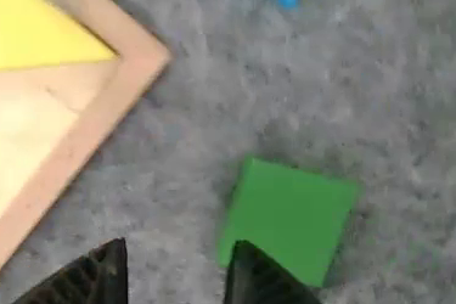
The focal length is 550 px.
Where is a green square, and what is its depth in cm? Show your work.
Location: (290, 218)
Edge pixels: (227, 209), (340, 238)
Span in pixels = √((340 − 227)² + (238 − 209)²) = 117 px
Real span ≈ 3.7 cm
Distance = focal length × real span ÷ span in pixels = 550 × 3.7 ÷ 117 = 17.4 cm
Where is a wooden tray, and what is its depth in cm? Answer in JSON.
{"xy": [134, 79], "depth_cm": 16.1}
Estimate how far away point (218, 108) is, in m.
0.171
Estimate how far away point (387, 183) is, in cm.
18.0
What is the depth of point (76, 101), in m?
0.166
